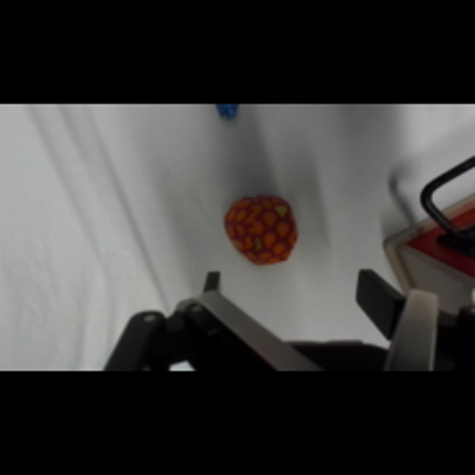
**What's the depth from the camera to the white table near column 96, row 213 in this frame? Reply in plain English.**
The photo places the white table near column 96, row 213 at a depth of 25.8 cm.

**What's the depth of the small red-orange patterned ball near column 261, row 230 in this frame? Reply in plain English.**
The photo places the small red-orange patterned ball near column 261, row 230 at a depth of 21.3 cm.

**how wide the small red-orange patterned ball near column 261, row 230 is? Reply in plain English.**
The span of the small red-orange patterned ball near column 261, row 230 from edge to edge is 6.2 cm.

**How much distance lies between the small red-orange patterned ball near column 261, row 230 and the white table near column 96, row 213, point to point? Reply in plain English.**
The small red-orange patterned ball near column 261, row 230 and the white table near column 96, row 213 are 17.0 cm apart.

